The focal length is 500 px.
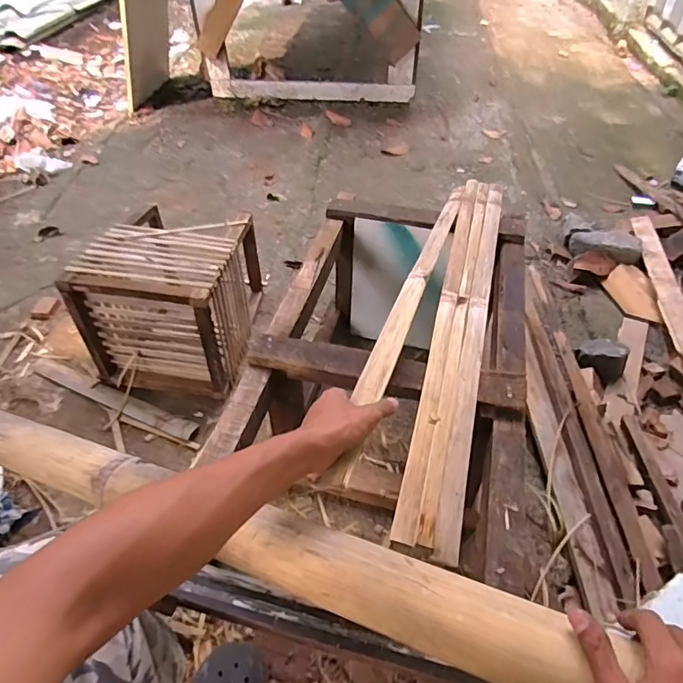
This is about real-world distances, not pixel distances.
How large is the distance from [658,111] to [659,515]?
1965mm

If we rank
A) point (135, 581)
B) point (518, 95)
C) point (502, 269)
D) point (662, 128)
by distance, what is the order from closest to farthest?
point (135, 581), point (502, 269), point (662, 128), point (518, 95)

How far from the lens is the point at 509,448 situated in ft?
2.145

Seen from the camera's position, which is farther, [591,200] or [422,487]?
[591,200]

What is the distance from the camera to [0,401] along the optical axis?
115.7cm

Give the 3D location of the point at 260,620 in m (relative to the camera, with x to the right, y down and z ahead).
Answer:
(-0.081, 0.279, 0.498)

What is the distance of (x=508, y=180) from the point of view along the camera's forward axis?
6.070 feet

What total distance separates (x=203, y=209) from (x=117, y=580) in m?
1.606

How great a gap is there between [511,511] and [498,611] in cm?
19.7

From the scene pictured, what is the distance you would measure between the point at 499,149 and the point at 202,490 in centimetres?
199.4

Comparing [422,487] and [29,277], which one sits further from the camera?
[29,277]

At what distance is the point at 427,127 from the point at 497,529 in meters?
1.993

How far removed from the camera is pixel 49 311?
1383 mm

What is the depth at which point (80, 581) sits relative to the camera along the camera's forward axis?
28.1cm

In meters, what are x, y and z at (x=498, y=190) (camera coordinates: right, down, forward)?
(0.339, -0.328, 1.078)

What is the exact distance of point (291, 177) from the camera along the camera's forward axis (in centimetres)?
188.5

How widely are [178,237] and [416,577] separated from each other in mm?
920

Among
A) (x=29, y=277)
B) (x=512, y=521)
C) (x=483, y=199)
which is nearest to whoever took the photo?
(x=512, y=521)

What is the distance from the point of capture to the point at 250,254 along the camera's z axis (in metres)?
1.305

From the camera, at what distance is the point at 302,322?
2.878 feet

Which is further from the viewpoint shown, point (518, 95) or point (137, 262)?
point (518, 95)

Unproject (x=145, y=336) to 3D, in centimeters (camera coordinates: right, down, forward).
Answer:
(-50.3, -1.3, 127.6)

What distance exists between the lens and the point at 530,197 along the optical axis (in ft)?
5.777
